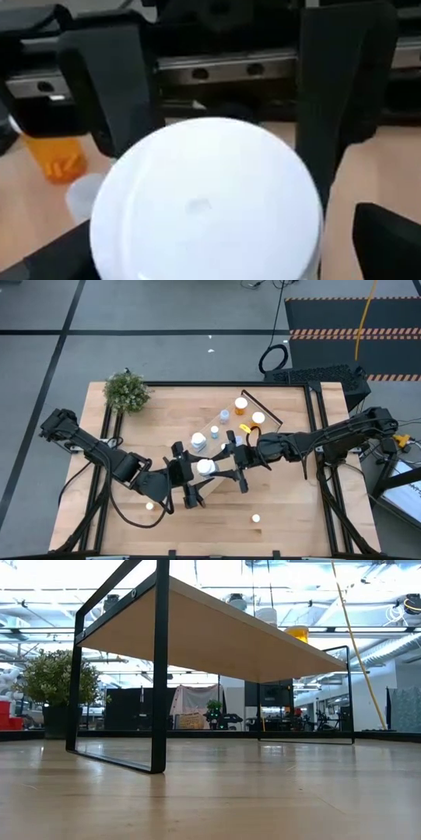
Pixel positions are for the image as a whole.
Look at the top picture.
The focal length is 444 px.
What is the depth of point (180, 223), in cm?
7.7
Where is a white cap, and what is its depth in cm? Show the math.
Location: (205, 219)
Opposite edges: (91, 224), (320, 224)
Size in the image = 320 − 91 = 229 px
True size ≈ 4.0 cm
Distance from the camera = focal length × true size ÷ size in the image = 444 × 4.0 ÷ 229 = 7.8 cm
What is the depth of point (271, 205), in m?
0.077
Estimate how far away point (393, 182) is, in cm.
51.5
